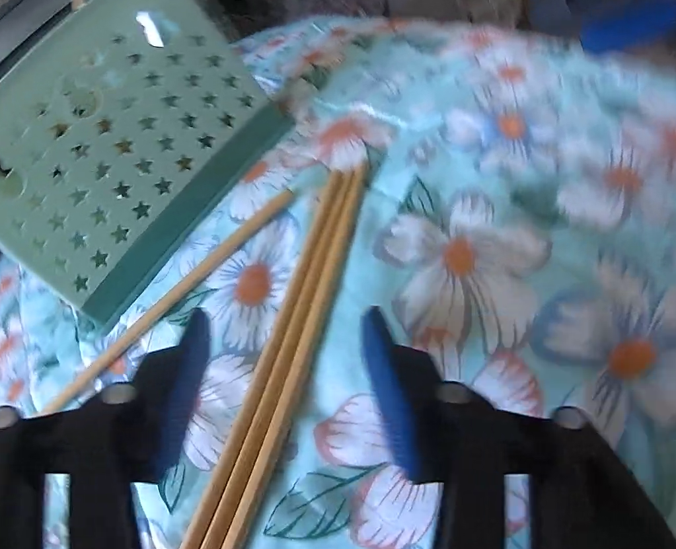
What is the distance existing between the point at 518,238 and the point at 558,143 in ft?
0.217

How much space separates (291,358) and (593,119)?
0.186 m

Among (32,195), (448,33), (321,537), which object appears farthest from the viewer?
(448,33)

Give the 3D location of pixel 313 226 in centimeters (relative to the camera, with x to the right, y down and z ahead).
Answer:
(-1.1, -2.2, 18.4)

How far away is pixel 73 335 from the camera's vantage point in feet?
0.725

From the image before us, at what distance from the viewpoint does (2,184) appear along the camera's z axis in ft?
0.489

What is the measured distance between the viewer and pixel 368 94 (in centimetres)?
24.2

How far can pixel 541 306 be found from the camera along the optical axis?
12.2cm

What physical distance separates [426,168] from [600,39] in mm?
110

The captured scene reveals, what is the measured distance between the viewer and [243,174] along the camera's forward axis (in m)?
0.228

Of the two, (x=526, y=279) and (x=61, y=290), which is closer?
(x=526, y=279)

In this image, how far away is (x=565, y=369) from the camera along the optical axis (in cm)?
10.7

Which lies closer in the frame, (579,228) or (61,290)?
(579,228)

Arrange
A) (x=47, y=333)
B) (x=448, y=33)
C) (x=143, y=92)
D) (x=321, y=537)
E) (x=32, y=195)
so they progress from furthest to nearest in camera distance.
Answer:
(x=448, y=33) > (x=47, y=333) > (x=143, y=92) > (x=32, y=195) > (x=321, y=537)

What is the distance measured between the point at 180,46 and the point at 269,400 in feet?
0.629

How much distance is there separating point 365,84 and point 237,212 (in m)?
0.128

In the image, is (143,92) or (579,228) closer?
(579,228)

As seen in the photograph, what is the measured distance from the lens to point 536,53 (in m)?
0.214

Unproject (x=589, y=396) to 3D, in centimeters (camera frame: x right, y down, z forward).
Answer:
(7.5, 3.8, 10.0)

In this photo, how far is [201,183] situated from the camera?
22.3 centimetres

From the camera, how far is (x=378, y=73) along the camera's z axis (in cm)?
25.6

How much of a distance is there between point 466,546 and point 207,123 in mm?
232

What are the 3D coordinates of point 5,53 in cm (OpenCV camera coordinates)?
(-33.3, -21.4, 26.0)
